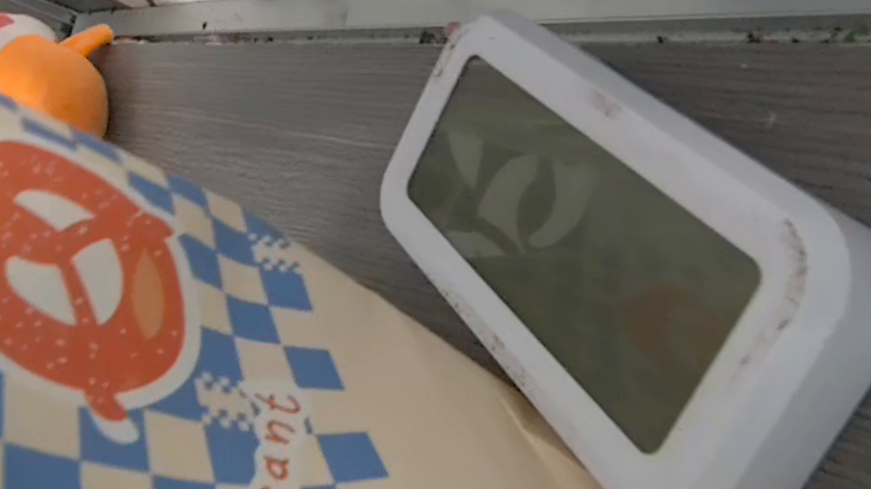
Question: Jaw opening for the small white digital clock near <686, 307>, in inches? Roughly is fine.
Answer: 3 inches

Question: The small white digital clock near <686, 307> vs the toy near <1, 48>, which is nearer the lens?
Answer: the small white digital clock

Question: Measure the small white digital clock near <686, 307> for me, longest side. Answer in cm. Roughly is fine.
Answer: 14 centimetres

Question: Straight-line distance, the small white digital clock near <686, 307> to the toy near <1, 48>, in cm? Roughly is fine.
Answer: 53 centimetres

